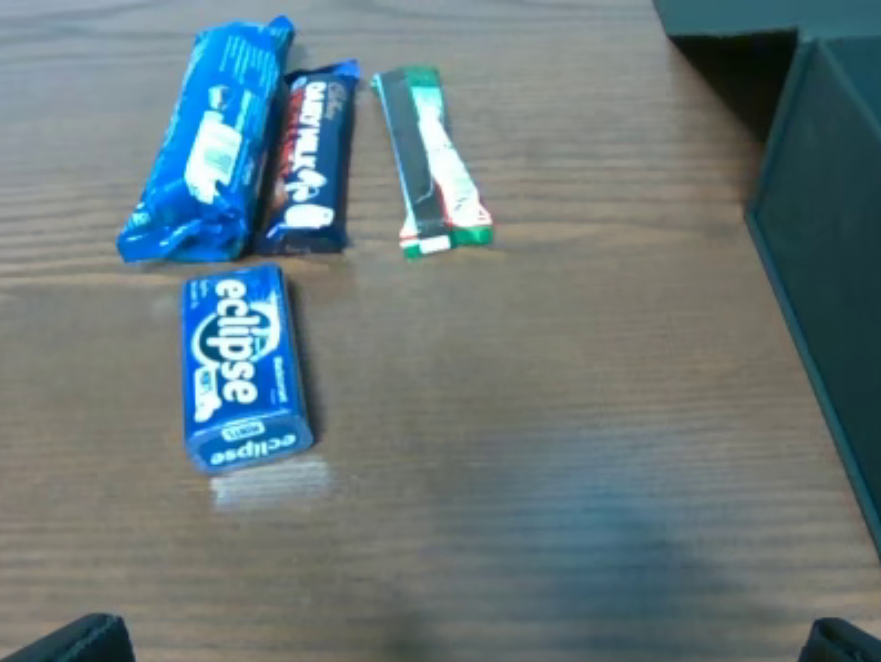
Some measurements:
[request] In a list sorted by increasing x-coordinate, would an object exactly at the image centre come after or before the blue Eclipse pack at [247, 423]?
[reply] after
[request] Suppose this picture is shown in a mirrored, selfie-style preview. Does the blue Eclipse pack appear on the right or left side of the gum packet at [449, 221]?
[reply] right
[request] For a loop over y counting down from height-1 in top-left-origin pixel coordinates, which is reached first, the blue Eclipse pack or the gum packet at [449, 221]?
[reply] the blue Eclipse pack
